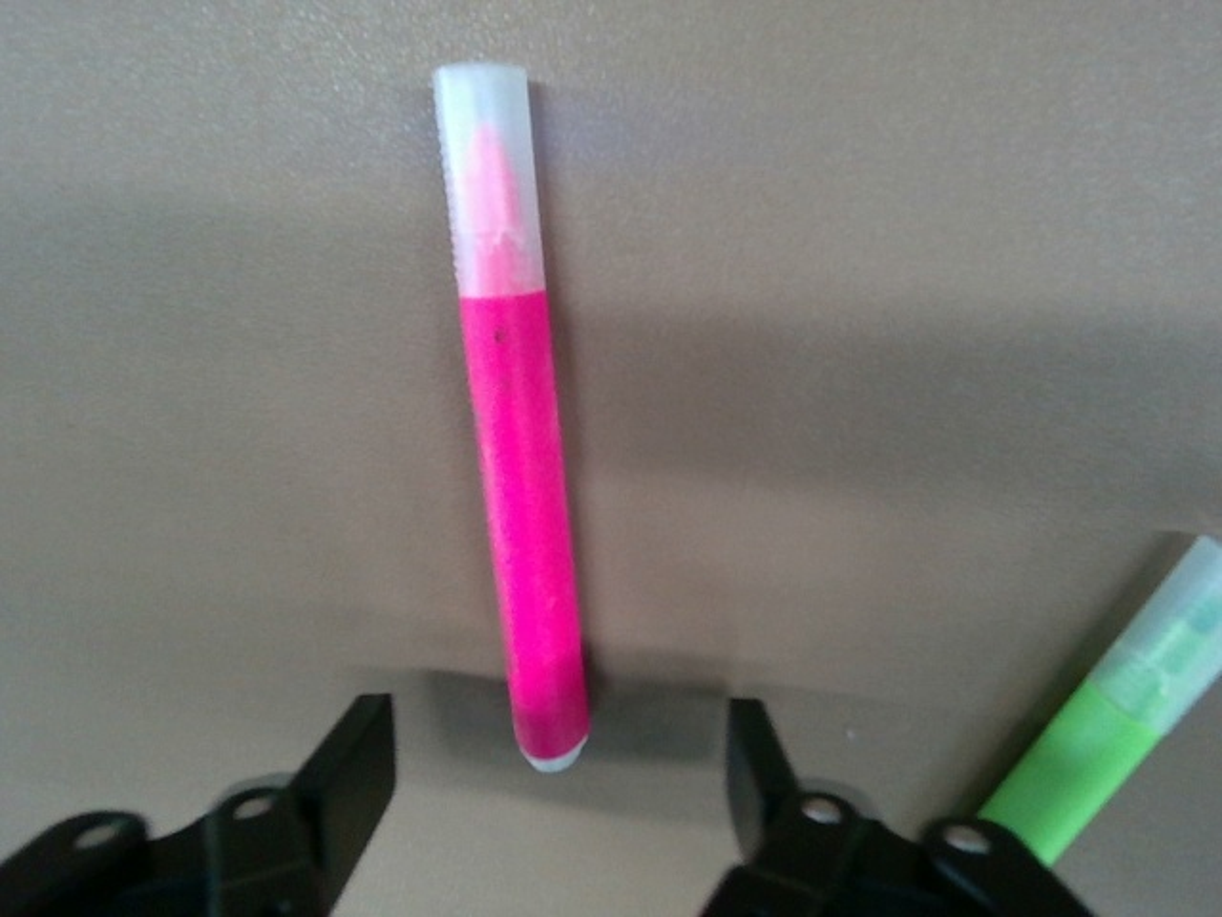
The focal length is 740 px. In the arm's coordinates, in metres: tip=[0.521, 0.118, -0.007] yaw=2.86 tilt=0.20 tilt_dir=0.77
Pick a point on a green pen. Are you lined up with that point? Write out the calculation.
Green pen: at (1110, 738)
Spot straight below the gripper: (567, 730)
Offset right in the image ≈ 0.108 m
Offset up in the image ≈ 0.011 m
Image right, in the arm's axes = (cos(yaw), sin(yaw)) = (cos(2.86), sin(2.86)) = (-0.961, 0.278)
Image up, in the arm's axes = (-sin(yaw), cos(yaw)) = (-0.278, -0.961)
Move = offset right × image right + offset up × image up = 0.108 × (-0.961, 0.278) + 0.011 × (-0.278, -0.961) = (-0.107, 0.019) m
New position = tip + move = (0.521, 0.118) + (-0.107, 0.019) = (0.414, 0.137) m
Length of the move = √((-0.107)² + 0.019²) = 0.109 m
Lined up (within 0.02 m)? 0.109 ≥ 0.02, so no
